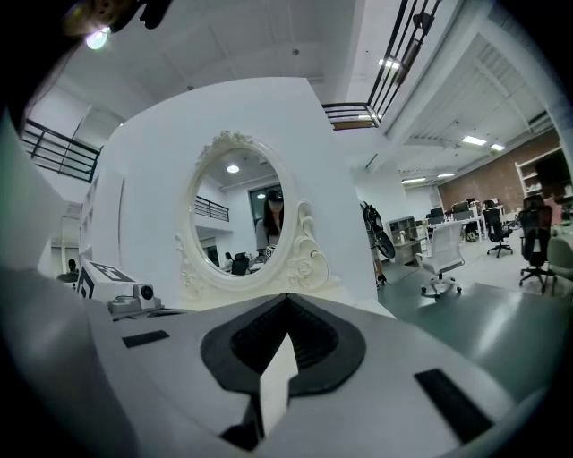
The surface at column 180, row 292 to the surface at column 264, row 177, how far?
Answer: Around 67.1cm.
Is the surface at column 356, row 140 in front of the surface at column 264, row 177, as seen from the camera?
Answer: no
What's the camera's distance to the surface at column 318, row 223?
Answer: I'd say 49.0cm.
